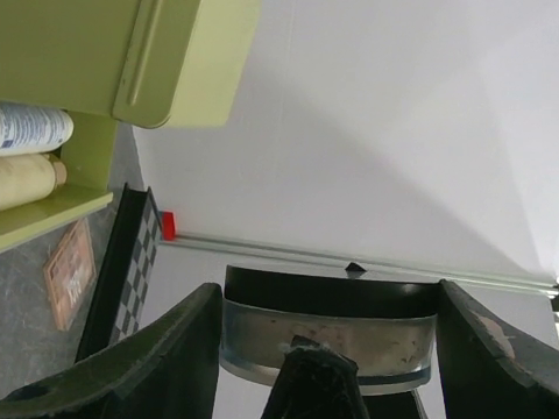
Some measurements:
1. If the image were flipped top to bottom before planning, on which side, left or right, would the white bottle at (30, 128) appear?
left
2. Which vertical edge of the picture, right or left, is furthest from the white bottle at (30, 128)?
right
